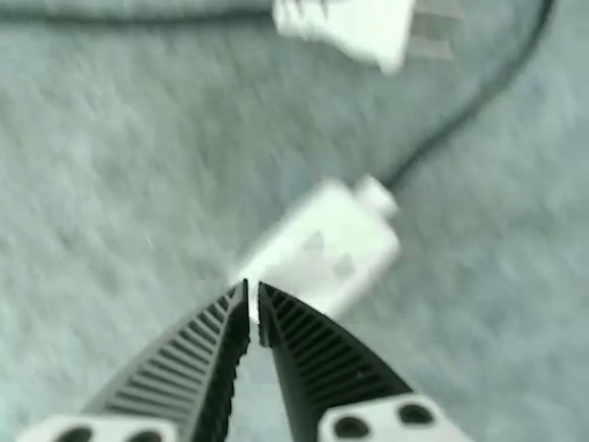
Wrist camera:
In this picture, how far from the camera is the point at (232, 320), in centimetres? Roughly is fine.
11cm
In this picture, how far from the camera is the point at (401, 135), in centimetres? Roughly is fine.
13cm
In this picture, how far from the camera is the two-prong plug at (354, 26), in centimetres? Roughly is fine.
12cm
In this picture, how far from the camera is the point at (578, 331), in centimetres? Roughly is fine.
14cm
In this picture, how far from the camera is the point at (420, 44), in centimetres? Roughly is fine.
13cm
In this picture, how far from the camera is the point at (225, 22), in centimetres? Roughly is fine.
13cm
